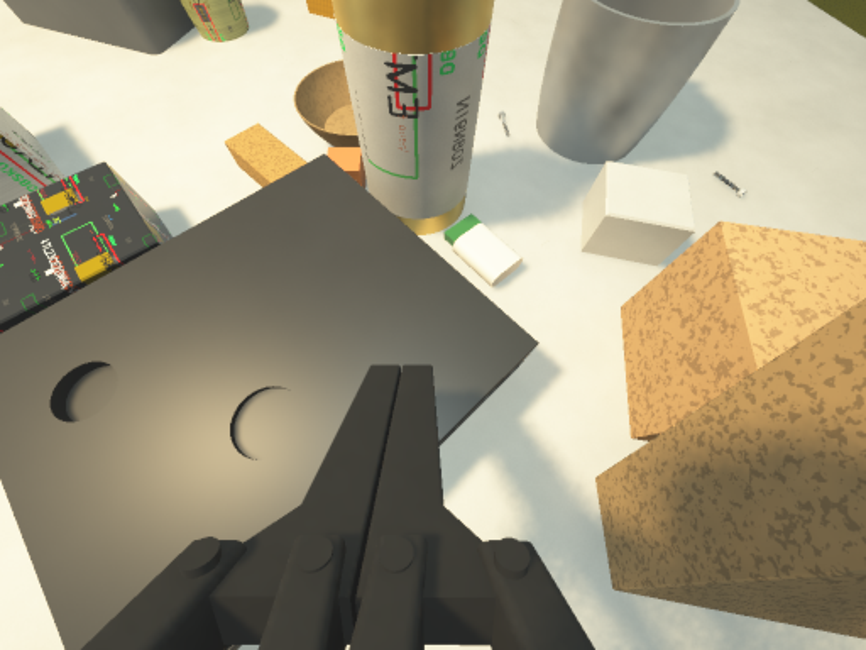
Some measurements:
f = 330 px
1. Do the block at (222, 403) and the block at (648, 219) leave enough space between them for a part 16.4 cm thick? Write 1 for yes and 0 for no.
0
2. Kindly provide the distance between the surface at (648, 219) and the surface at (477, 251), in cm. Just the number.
9.3
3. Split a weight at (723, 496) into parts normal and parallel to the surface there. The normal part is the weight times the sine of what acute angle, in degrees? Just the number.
0
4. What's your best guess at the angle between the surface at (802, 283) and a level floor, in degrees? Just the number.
0
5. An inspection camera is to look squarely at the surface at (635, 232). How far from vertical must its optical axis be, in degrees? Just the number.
90
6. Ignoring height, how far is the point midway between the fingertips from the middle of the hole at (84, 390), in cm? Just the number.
12.6
